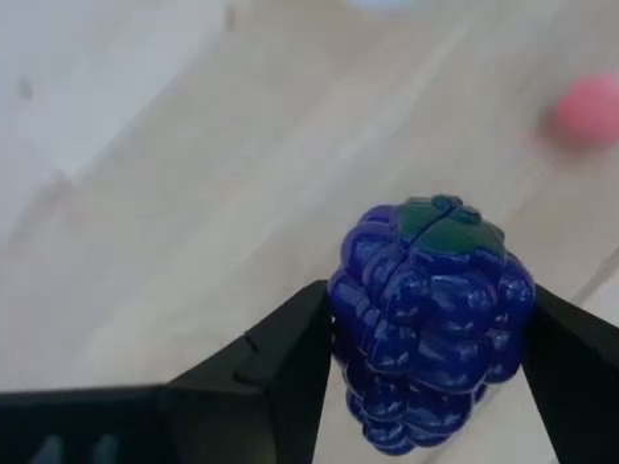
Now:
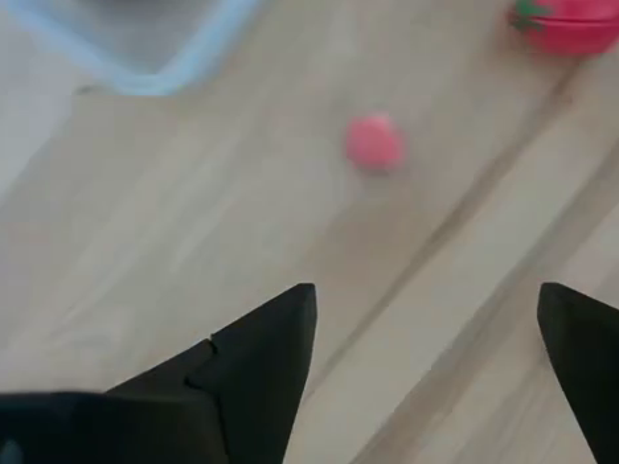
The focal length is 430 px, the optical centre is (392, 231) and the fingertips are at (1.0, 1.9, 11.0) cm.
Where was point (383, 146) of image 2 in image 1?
[618, 117]
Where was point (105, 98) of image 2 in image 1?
[257, 23]
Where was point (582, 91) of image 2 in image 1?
out of view
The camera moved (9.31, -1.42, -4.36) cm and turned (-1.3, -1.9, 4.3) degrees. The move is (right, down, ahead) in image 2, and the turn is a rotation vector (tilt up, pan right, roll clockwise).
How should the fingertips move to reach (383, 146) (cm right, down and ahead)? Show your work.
Match in image 1: (618, 117)
Lens distortion: small
Corrected for the turn = (618, 117) rotated by (1.3, 1.9, -4.3) degrees = (628, 87)
Disparity in x = 628 − 383 = 245 px
Pixels from centre = 628 − 392 = 236 px
Depth = (focal length × move right − pixels from centre × move ahead) / disparity = (430 × 9.31 − 236 × (-4.36)) / 245 = (4003.3 − (-1028.96)) / 245 = 5032.26 / 245 = 20.5 cm
Right of the camera = (x − centre x) × depth / focal length = (383 − 392) × 20.5 / 430 = -0.4 cm
Down from the camera = (y − centre y) × depth / focal length = (146 − 231) × 20.5 / 430 = -4.1 cm
From the fingertips = (right, down, depth) − fingertips = (-0.4, -4.1, 20.5) − (1.0, 1.9, 11.0) = (-1.4, -6.0, 9.5) cm
Between the fingers? no
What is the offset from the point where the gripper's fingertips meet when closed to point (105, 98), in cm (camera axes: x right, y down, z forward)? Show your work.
Match in image 1: (257, 23)
Lens distortion: small
Corrected for the turn = (257, 23) rotated by (1.3, 1.9, -4.3) degrees = (256, 23)
Disparity in x = 256 − 105 = 151 px
Pixels from centre = 256 − 392 = -136 px
Depth = (focal length × move right − pixels from centre × move ahead) / disparity = (430 × 9.31 − (-136) × (-4.36)) / 151 = (4003.3 − 592.96) / 151 = 3410.34 / 151 = 22.6 cm
Right of the camera ≈ -15.3 cm
Down from the camera ≈ -7.1 cm
From the fingertips = (right, down, depth) − fingertips = (-15.3, -7.1, 22.6) − (1.0, 1.9, 11.0) = (-16.3, -9.0, 11.6) cm
Between the fingers? no
